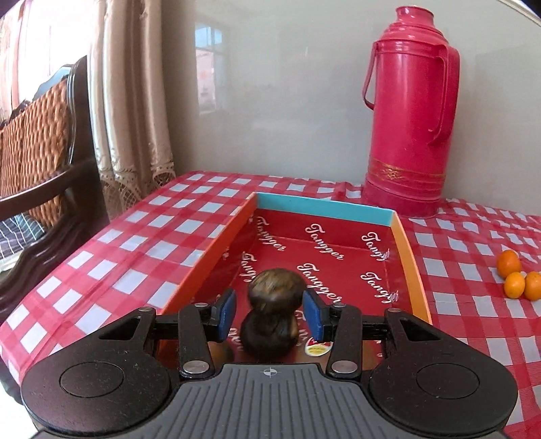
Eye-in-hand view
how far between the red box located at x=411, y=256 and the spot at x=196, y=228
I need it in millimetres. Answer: Just about 269 millimetres.
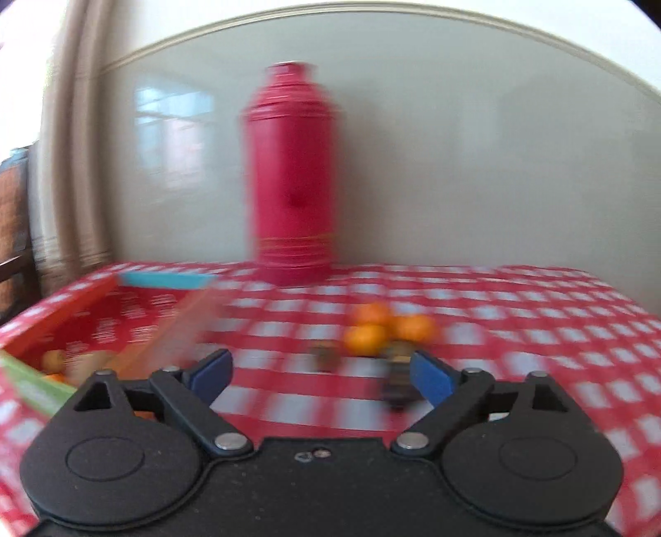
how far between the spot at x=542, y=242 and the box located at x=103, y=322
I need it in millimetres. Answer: Just about 801 millimetres.
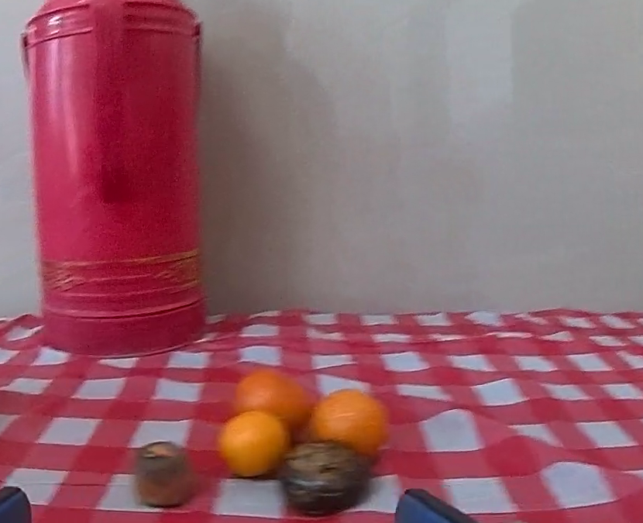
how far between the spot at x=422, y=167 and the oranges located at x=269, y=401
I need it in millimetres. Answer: Just about 362 millimetres.
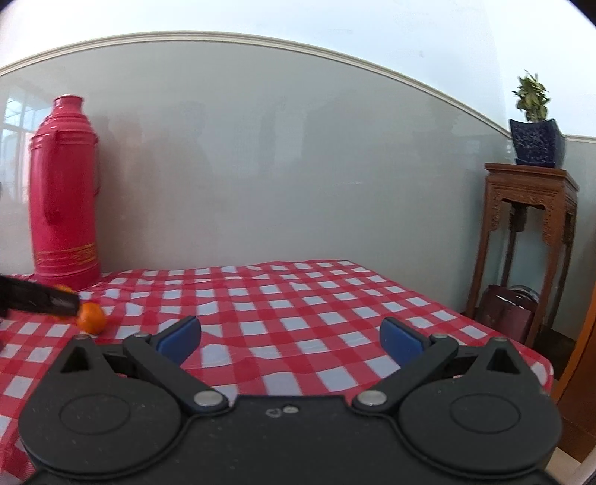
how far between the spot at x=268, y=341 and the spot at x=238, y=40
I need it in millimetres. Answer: Just about 637 millimetres.
